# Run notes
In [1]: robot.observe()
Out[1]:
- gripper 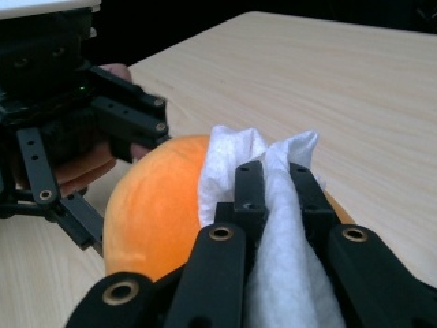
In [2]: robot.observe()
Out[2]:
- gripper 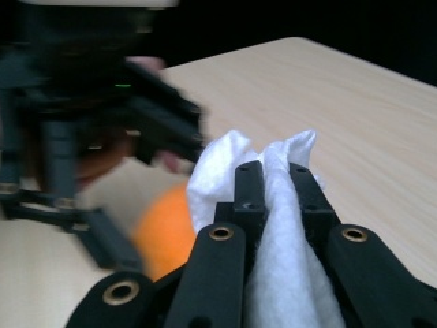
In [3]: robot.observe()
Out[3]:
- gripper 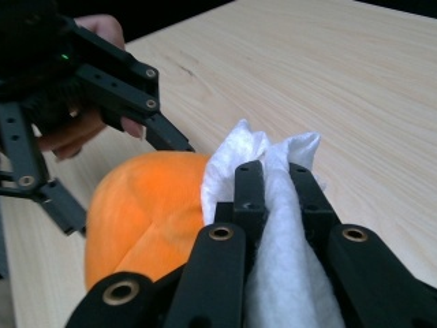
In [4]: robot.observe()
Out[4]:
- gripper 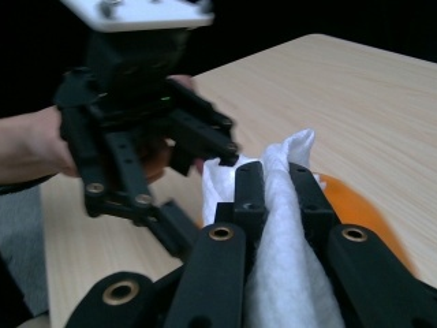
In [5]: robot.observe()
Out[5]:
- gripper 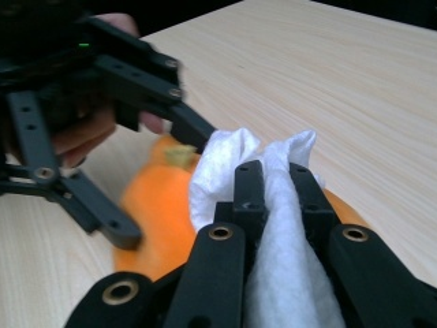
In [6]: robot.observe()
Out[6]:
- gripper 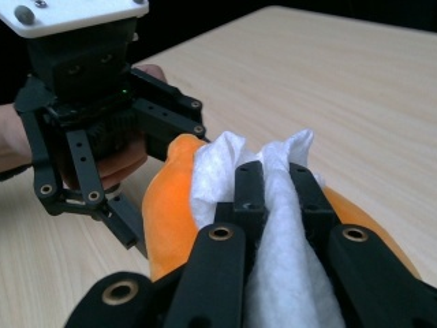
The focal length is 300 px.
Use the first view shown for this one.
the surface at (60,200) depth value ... 0.143 m
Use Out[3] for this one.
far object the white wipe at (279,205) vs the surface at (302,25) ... The surface at (302,25)
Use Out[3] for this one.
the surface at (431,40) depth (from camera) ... 0.375 m
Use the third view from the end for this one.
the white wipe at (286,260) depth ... 0.065 m
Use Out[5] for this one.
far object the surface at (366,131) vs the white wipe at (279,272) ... The surface at (366,131)
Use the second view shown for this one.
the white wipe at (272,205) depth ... 0.081 m
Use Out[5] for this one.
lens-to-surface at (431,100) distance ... 0.299 m
